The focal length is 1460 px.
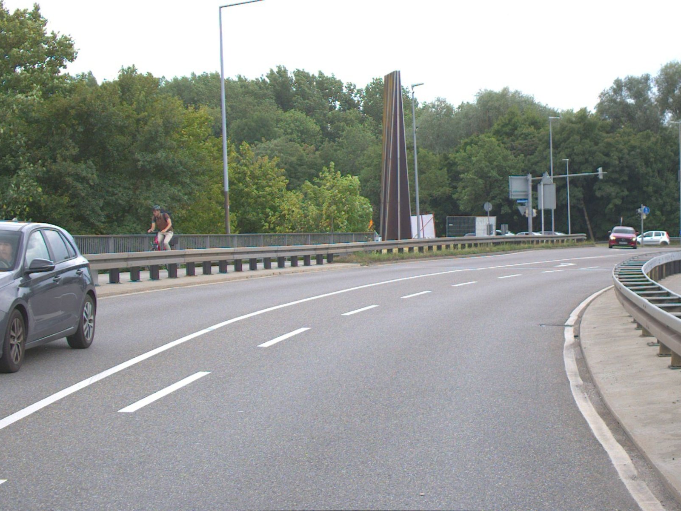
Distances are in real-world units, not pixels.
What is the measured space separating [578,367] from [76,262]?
5.36 m

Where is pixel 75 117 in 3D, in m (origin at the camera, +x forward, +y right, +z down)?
(47.20, -8.55, -4.42)

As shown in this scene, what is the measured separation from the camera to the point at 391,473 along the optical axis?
29.0 ft

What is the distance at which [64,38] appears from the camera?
5085 centimetres

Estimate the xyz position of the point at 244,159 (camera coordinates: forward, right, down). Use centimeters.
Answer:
(5169, -339, -338)

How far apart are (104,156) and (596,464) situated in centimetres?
3822

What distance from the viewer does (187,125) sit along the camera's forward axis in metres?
48.8

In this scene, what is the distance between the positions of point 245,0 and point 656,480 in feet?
133

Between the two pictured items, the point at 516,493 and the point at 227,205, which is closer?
the point at 516,493

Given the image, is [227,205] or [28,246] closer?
[28,246]

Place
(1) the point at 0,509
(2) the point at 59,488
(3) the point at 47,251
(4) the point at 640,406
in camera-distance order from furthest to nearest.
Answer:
(3) the point at 47,251
(4) the point at 640,406
(2) the point at 59,488
(1) the point at 0,509

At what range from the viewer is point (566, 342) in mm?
18239

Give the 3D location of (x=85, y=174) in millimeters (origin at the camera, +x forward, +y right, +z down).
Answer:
(45269, -7898, -2493)

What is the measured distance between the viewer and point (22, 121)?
44395mm

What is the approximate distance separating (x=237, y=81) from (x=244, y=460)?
39.4 meters

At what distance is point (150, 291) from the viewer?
27.5 m

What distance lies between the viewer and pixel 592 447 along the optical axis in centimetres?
980

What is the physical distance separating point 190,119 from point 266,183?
13.3 m

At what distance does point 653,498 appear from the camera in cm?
811

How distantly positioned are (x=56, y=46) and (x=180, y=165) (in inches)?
238

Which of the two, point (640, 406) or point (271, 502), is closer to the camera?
point (271, 502)

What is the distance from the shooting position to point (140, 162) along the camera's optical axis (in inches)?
1921

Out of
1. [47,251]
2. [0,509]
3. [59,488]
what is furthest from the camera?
[47,251]
